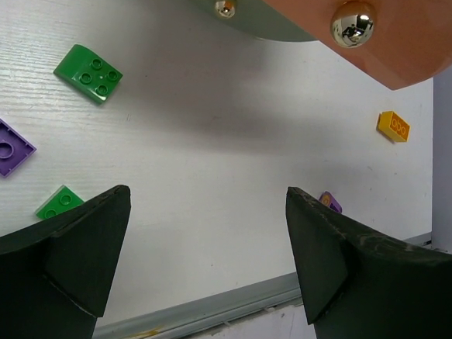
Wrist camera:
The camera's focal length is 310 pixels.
[request] Is the fingertip distance to the small green lego at (81,68) shorter than 15 in?
[reply] yes
[request] Which direction and how far sideways to align the fingertips with the knob at (353,22)? Give it in inches.
[reply] right 2.9
[request] What's the depth to the knob at (353,22)? Give it in inches.
[reply] 6.0
